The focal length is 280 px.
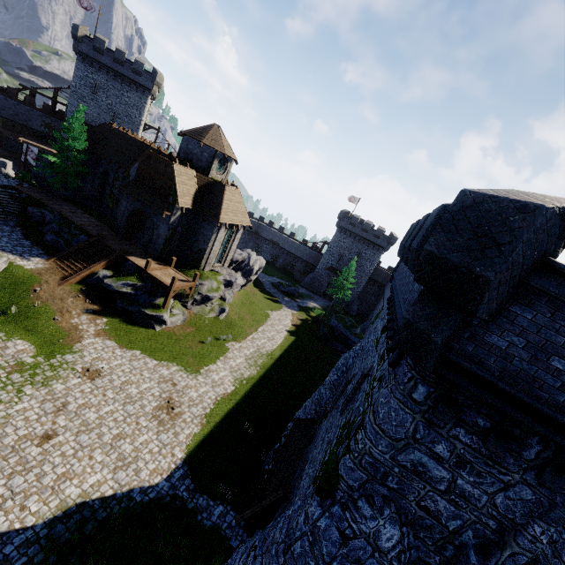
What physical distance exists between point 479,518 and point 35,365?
21628 mm

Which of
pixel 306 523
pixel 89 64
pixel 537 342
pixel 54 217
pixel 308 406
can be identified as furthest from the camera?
pixel 89 64

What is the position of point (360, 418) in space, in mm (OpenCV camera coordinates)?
(2009, 3485, 7266)

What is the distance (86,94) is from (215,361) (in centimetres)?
4596

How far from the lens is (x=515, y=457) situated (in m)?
5.36

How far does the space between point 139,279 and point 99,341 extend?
5.97 metres

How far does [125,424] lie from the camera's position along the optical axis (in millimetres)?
16016

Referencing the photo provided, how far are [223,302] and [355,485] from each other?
25.6 m

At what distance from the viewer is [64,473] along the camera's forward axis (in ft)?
41.9

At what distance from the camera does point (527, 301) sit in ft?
15.0

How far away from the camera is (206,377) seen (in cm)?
2216

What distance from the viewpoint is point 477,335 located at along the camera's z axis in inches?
192

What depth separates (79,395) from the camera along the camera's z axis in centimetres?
1633

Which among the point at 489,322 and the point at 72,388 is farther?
the point at 72,388

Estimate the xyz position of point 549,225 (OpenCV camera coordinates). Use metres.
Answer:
(3.87, -0.82, 4.09)

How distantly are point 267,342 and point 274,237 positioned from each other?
36.5 m

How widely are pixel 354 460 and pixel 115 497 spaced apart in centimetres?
1268

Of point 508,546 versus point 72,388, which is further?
point 72,388

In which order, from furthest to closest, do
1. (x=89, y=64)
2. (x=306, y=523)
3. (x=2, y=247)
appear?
(x=89, y=64) → (x=2, y=247) → (x=306, y=523)

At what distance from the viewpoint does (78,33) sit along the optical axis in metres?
38.6

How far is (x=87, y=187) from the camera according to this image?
108 feet

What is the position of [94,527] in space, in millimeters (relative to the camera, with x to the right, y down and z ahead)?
(-7876, 10237, 11805)

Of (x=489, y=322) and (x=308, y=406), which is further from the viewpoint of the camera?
(x=308, y=406)
